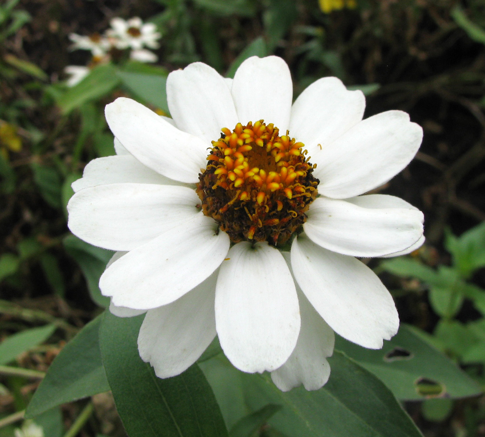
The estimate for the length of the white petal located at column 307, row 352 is 14 mm.
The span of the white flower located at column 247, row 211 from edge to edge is 40 mm.
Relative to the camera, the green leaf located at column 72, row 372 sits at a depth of 81 mm.
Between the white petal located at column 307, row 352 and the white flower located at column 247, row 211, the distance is 17 mm.
